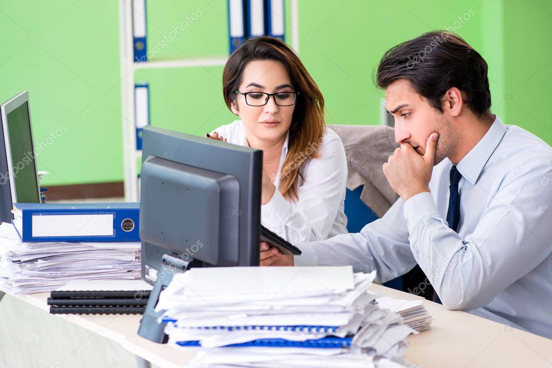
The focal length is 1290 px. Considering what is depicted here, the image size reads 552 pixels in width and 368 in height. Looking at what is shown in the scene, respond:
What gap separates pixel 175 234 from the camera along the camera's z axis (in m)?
2.43

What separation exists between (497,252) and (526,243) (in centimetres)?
8

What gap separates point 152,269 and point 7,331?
304cm

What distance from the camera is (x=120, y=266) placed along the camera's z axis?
123 inches

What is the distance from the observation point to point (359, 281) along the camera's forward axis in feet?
6.11

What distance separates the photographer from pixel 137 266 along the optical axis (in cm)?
314

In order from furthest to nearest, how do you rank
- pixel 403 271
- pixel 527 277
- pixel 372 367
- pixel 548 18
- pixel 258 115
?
pixel 548 18
pixel 258 115
pixel 403 271
pixel 527 277
pixel 372 367

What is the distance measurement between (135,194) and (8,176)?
330 cm

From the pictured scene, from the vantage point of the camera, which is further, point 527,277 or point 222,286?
point 527,277

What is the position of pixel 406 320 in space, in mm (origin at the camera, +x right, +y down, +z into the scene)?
(254, 266, 2512)

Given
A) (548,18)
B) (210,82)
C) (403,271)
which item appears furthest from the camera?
(210,82)

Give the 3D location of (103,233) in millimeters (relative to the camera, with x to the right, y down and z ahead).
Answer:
(-415, 119, 3104)

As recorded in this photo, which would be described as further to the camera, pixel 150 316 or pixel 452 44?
pixel 452 44

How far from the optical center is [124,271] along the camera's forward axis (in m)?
3.13

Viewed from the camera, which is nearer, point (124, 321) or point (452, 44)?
point (124, 321)

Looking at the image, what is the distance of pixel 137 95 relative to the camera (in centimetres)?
657

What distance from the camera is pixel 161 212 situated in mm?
2490

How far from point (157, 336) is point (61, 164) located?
8.28m

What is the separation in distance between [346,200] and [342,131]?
10.3 inches

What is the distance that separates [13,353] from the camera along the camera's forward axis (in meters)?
5.27

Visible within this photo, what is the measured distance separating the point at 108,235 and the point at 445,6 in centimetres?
550

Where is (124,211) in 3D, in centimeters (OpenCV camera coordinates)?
(-36, 7, 309)

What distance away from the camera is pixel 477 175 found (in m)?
3.18
